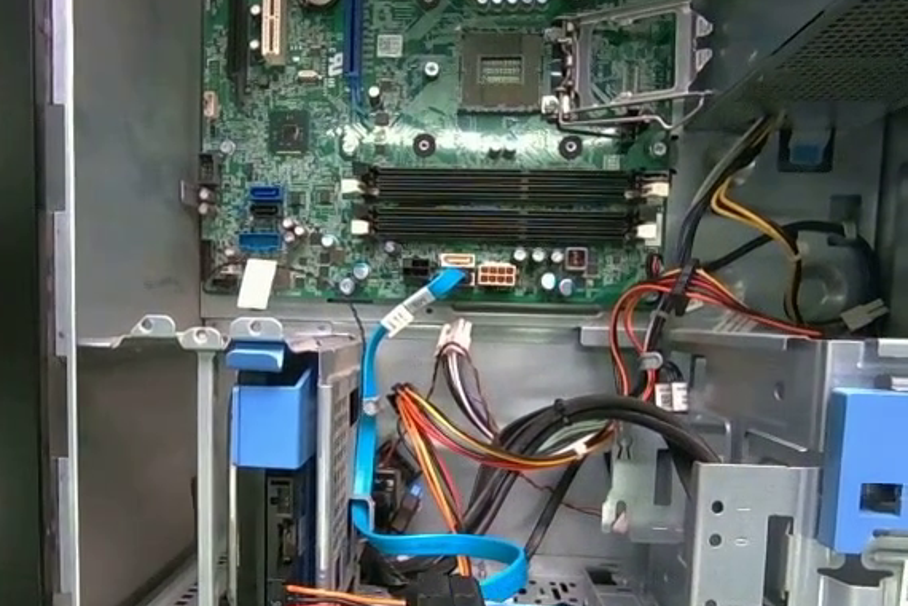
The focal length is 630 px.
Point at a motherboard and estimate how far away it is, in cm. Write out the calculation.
Location: (386, 144)
Edge pixels: (203, 140), (669, 140)
Size in pixels = 669 - 203 = 466 px
Actual size: about 24.3 cm
Depth = focal length * actual size / size in pixels = 630 * 24.3 / 466 = 32.9 cm
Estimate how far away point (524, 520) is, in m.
0.348
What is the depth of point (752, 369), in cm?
22.5
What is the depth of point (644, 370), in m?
0.308
